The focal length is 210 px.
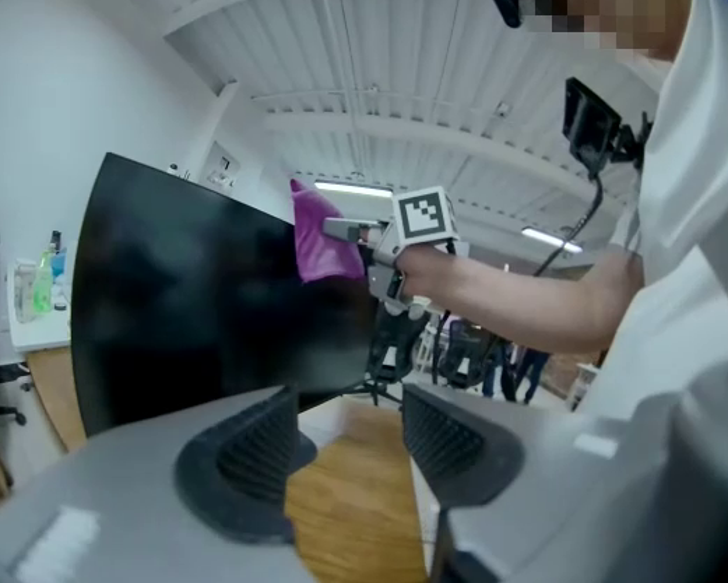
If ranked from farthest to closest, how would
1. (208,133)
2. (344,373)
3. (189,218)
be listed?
(208,133), (344,373), (189,218)

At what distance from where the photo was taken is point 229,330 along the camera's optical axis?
0.761ft

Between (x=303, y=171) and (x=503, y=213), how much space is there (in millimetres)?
3389

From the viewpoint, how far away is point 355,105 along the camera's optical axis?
5.402 ft

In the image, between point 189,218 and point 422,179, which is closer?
point 189,218

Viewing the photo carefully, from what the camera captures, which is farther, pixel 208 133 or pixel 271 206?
pixel 271 206

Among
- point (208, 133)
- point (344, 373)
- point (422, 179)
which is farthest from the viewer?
point (422, 179)

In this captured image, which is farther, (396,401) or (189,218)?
(396,401)

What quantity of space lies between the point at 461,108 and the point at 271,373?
2271mm

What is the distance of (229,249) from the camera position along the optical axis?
8.63 inches

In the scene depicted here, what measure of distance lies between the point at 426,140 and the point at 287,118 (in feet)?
4.96

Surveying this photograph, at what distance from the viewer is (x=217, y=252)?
20.7 centimetres

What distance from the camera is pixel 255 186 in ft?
7.06

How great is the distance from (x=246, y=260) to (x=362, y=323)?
0.33 meters

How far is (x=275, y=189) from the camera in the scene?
289.9 cm

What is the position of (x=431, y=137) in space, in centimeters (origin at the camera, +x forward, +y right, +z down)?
(171.2, 66.6, -144.7)

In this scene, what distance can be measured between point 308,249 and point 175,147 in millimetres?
2063

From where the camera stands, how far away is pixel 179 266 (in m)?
0.17

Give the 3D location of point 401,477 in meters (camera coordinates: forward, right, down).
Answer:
(0.343, 0.082, 0.367)

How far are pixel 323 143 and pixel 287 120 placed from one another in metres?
0.60

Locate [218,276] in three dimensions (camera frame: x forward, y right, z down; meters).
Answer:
(0.212, -0.168, -0.017)

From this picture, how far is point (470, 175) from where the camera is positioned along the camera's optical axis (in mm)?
2435

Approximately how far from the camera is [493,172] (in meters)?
2.22
